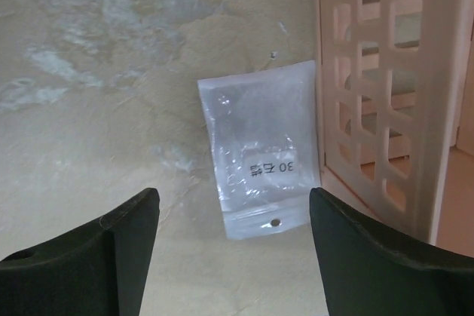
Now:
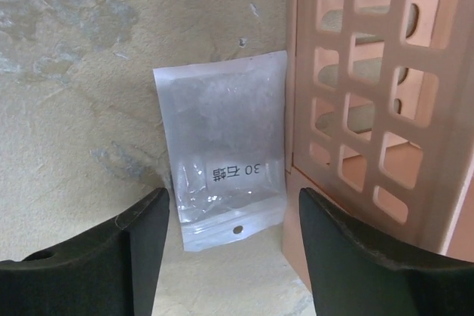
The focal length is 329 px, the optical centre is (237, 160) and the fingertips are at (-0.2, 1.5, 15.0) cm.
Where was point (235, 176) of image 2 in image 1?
[271, 173]
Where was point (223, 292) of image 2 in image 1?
[264, 281]
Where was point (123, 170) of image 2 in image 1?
[175, 164]
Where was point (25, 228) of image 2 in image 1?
[102, 204]
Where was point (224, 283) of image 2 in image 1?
[266, 273]
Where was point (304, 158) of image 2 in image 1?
[334, 157]
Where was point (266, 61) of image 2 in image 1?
[295, 70]
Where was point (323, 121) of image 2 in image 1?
[346, 122]
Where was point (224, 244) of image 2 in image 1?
[264, 235]
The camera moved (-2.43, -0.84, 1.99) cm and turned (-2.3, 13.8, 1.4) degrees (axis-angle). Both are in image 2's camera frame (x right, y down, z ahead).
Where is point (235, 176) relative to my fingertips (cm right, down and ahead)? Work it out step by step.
Match in image 1: (271, 173)
Lens distortion: small
Corrected for the turn = (271, 173) rotated by (2.3, -13.8, -1.4) degrees = (191, 160)
Parallax in x = 191 − 235 = -44 px
Pixels from centre = 191 − 237 = -46 px
Depth = (focal length × move right − pixels from centre × move ahead) ÷ parallax = (329 × (-2.43) − (-46) × 1.99) ÷ (-44) = (-799.47 − (-91.54)) ÷ (-44) = -707.93 ÷ (-44) = 16.1 cm
Right of the camera = (x − centre x) × depth ÷ focal length = (235 − 237) × 16.1 ÷ 329 = -0.1 cm
Down from the camera = (y − centre y) × depth ÷ focal length = (176 − 160) × 16.1 ÷ 329 = 0.8 cm
Offset = (right, down, depth) − fingertips = (-0.1, 0.8, 16.1) − (-0.2, 1.5, 15.0) = (0.1, -0.7, 1.1) cm
Is that point where the fingertips would close? maybe
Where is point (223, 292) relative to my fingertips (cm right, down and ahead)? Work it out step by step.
Match in image 1: (264, 281)
Lens distortion: small
Corrected for the turn = (264, 281) rotated by (2.3, -13.8, -1.4) degrees = (187, 267)
Parallax in x = 187 − 223 = -36 px
Pixels from centre = 187 − 237 = -50 px
Depth = (focal length × move right − pixels from centre × move ahead) ÷ parallax = (329 × (-2.43) − (-50) × 1.99) ÷ (-36) = (-799.47 − (-99.5)) ÷ (-36) = -699.97 ÷ (-36) = 19.4 cm
Right of the camera = (x − centre x) × depth ÷ focal length = (223 − 237) × 19.4 ÷ 329 = -0.8 cm
Down from the camera = (y − centre y) × depth ÷ focal length = (292 − 160) × 19.4 ÷ 329 = 7.8 cm
Offset = (right, down, depth) − fingertips = (-0.8, 7.8, 19.4) − (-0.2, 1.5, 15.0) = (-0.6, 6.3, 4.4) cm
Is that point where the fingertips would close? no
